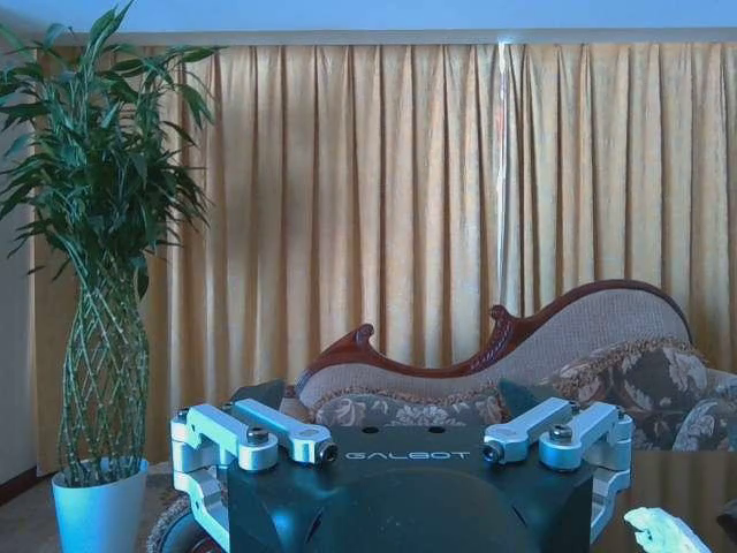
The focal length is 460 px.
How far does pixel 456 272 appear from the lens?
2.442 meters

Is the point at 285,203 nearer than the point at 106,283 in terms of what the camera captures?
No

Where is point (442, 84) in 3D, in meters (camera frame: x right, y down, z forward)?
(0.393, -1.075, 2.449)

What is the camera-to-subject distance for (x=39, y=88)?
6.600 feet

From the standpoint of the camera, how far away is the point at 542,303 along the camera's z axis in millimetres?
2455

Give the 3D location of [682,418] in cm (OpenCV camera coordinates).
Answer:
(106.8, 46.5, 153.9)

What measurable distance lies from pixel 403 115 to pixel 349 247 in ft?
2.518

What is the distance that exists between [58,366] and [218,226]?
3.668 feet

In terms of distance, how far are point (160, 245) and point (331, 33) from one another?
1.434 metres

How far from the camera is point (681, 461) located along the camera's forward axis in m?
0.668

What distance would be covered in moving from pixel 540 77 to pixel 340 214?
1.331 meters

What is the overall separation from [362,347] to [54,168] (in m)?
1.338

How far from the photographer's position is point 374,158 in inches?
96.45

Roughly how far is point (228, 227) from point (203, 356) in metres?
0.715

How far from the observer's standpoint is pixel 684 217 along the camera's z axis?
96.61 inches

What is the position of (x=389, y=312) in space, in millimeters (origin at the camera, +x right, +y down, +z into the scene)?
(106, 161, 2456)

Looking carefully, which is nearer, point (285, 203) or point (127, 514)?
point (127, 514)

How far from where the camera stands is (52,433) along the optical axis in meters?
2.421

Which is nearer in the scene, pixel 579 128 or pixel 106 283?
pixel 106 283

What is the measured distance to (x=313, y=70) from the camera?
2456 millimetres

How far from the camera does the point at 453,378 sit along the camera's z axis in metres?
1.862
